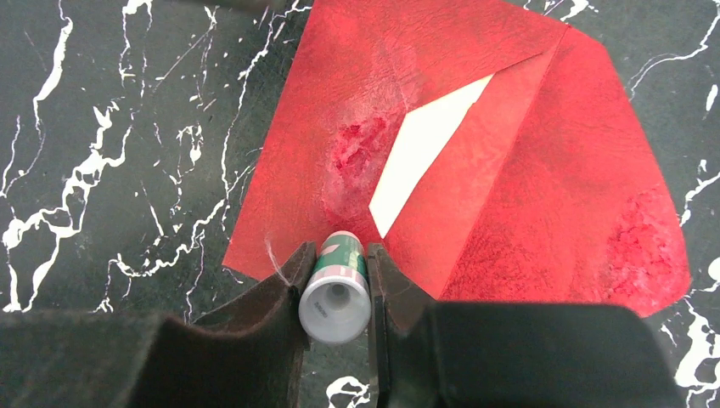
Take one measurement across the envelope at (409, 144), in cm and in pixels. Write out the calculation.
Actual size ≈ 16.7 cm
Edges: (268, 133), (656, 164)
Apparent size = √((656 − 268)² + (164 − 133)²) = 389 px
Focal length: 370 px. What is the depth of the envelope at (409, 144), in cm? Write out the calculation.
Distance = focal length × actual size ÷ apparent size = 370 × 16.7 ÷ 389 = 15.9 cm
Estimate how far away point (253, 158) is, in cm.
18.8
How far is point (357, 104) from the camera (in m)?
0.173
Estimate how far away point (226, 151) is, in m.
0.190
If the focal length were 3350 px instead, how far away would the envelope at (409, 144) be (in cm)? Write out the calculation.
Distance = focal length × actual size ÷ apparent size = 3350 × 16.7 ÷ 389 = 143.8 cm
